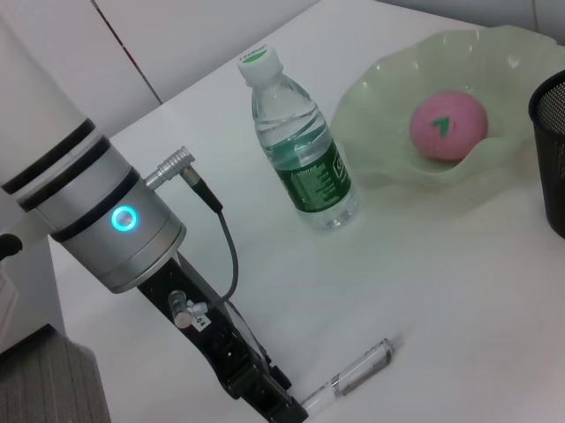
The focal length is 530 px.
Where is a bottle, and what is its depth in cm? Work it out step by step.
Pixel: (300, 145)
Edge pixels: (264, 154), (326, 123)
Apparent size = √((326 − 264)² + (154 − 123)²) = 69 px
Actual size ≈ 5.9 cm
Distance from the camera = focal length × actual size ÷ apparent size = 530 × 5.9 ÷ 69 = 45.3 cm
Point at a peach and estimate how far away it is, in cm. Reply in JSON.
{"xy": [447, 124], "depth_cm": 47.1}
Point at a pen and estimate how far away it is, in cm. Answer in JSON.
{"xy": [353, 379], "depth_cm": 38.1}
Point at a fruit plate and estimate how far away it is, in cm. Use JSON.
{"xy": [388, 89], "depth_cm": 57.0}
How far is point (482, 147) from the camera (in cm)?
42.2
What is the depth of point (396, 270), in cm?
43.9
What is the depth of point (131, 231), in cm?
28.3
